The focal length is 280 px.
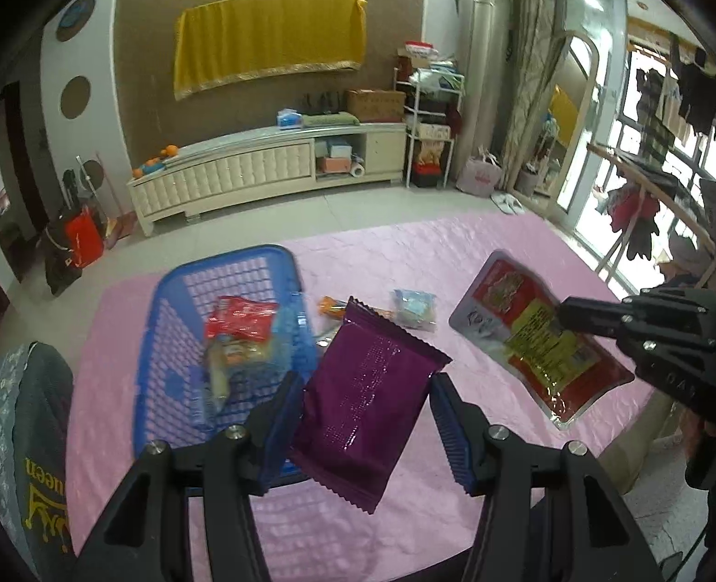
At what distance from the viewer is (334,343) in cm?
12.2

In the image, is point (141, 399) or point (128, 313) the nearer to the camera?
point (141, 399)

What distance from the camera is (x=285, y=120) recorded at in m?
1.362

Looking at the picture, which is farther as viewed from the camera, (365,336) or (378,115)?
(378,115)

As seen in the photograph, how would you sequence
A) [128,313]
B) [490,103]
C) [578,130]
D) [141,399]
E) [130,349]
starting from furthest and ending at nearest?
[490,103]
[578,130]
[128,313]
[130,349]
[141,399]

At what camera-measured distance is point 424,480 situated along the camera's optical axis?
25.1cm

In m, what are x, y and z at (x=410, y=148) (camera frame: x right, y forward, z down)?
(0.328, 1.617, -0.911)

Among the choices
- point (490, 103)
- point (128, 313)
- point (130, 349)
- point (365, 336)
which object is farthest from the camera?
point (490, 103)

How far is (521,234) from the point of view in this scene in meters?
0.616

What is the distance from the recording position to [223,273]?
1.070 feet

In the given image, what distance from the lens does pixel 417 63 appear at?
1315 mm

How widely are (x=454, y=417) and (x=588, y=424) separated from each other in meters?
0.390

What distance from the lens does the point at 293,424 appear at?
9.3 centimetres

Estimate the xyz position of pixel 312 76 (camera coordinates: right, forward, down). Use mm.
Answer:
(-300, 1412, -1374)

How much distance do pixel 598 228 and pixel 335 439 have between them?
217.6 centimetres

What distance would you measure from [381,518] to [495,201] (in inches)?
77.00

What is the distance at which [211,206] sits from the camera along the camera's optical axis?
1462 mm

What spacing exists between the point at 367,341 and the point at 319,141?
1.660 metres

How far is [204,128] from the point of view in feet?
4.646

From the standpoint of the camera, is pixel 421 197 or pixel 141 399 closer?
pixel 141 399

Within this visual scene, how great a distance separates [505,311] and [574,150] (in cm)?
195.8

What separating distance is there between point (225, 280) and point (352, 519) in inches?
12.41

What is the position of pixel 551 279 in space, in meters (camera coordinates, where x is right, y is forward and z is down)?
(0.410, 0.498, -0.028)
